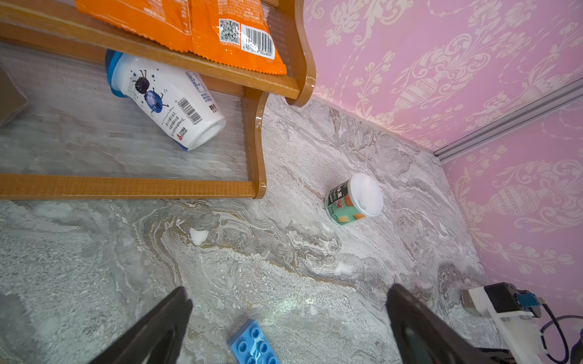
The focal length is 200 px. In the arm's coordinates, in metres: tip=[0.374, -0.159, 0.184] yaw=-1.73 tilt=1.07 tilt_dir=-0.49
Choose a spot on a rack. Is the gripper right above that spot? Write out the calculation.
Rack: pixel (47, 25)
Spot straight below the gripper: (209, 299)
Gap right in the image ≈ -0.138 m
Gap up in the image ≈ 0.120 m
Image right, in the arm's axes = (cos(yaw), sin(yaw)) = (cos(-1.73), sin(-1.73)) = (-0.159, -0.987)
Image up, in the arm's axes = (-sin(yaw), cos(yaw)) = (0.987, -0.159)
Move = gap right · image right + gap up · image up = -0.138 · (-0.159, -0.987) + 0.120 · (0.987, -0.159) = (0.140, 0.117) m
Target = tip + move = (0.374, -0.159) + (0.140, 0.117) = (0.514, -0.042) m
Length of the move = √(0.140² + 0.117²) = 0.182 m
Lined up (within 0.02 m)? 0.182 ≥ 0.02, so no
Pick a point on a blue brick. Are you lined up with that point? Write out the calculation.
Blue brick: pixel (250, 345)
Spot straight below the gripper: (209, 299)
Gap right in the image ≈ 0.042 m
Gap up in the image ≈ -0.040 m
Image right, in the arm's axes = (cos(yaw), sin(yaw)) = (cos(-1.73), sin(-1.73)) = (-0.159, -0.987)
Image up, in the arm's axes = (-sin(yaw), cos(yaw)) = (0.987, -0.159)
Move = gap right · image right + gap up · image up = 0.042 · (-0.159, -0.987) + (-0.040) · (0.987, -0.159) = (-0.046, -0.035) m
Target = tip + move = (0.374, -0.159) + (-0.046, -0.035) = (0.328, -0.194) m
Length of the move = √((-0.046)² + (-0.035)²) = 0.058 m
Lined up (within 0.02 m)? 0.058 ≥ 0.02, so no
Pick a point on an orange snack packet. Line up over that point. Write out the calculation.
Orange snack packet: pixel (219, 29)
Spot straight below the gripper: (209, 299)
Gap right in the image ≈ -0.058 m (as if seen from straight overhead; perspective puts the point's pixel right of the landing spot)
Gap up in the image ≈ 0.164 m
Image right, in the arm's axes = (cos(yaw), sin(yaw)) = (cos(-1.73), sin(-1.73)) = (-0.159, -0.987)
Image up, in the arm's axes = (-sin(yaw), cos(yaw)) = (0.987, -0.159)
Move = gap right · image right + gap up · image up = -0.058 · (-0.159, -0.987) + 0.164 · (0.987, -0.159) = (0.171, 0.031) m
Target = tip + move = (0.374, -0.159) + (0.171, 0.031) = (0.545, -0.128) m
Length of the move = √(0.171² + 0.031²) = 0.174 m
Already lined up (within 0.02 m)? 0.174 ≥ 0.02, so no
